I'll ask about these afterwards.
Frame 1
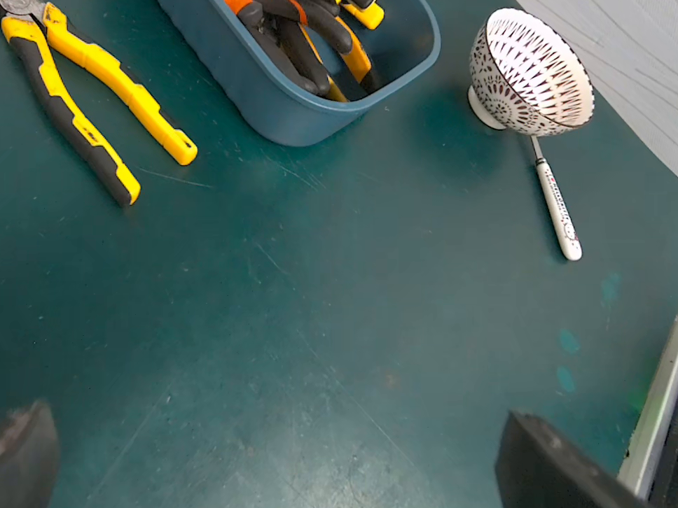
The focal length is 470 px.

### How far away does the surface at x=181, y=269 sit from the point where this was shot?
about 251 mm

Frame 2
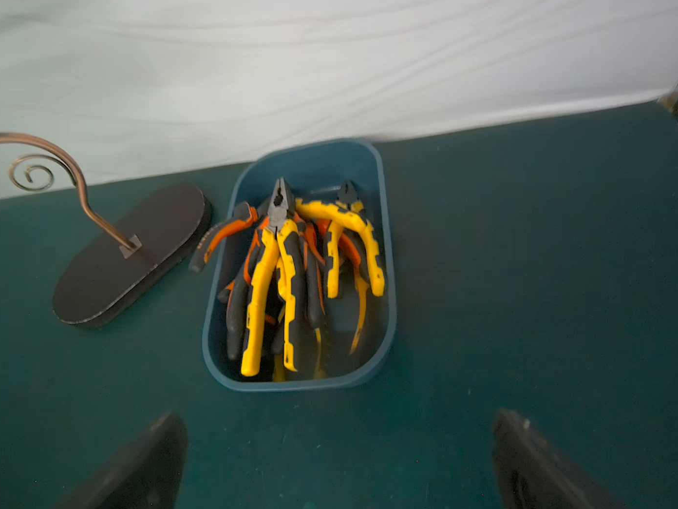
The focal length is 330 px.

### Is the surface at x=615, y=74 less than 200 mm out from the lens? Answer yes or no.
no

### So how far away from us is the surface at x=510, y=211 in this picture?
about 370 mm

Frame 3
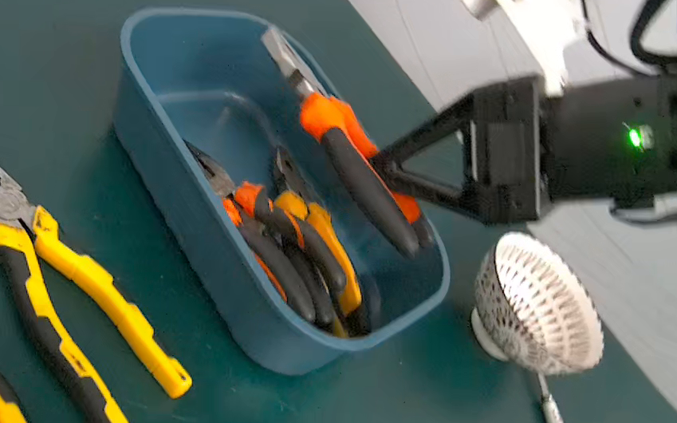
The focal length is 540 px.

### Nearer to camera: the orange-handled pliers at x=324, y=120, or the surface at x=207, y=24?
the orange-handled pliers at x=324, y=120

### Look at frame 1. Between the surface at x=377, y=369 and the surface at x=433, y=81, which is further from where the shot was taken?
the surface at x=433, y=81

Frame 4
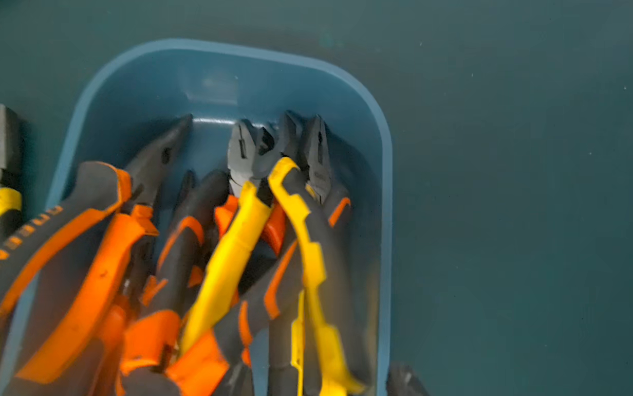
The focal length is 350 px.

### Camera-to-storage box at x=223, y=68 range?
about 209 mm

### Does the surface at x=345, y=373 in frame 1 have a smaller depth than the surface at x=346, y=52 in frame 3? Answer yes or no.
yes

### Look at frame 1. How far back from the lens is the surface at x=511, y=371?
about 345 mm

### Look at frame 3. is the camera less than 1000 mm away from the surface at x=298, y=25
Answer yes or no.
yes

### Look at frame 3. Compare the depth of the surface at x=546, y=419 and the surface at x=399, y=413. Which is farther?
the surface at x=546, y=419

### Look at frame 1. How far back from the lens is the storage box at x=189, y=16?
about 272 mm

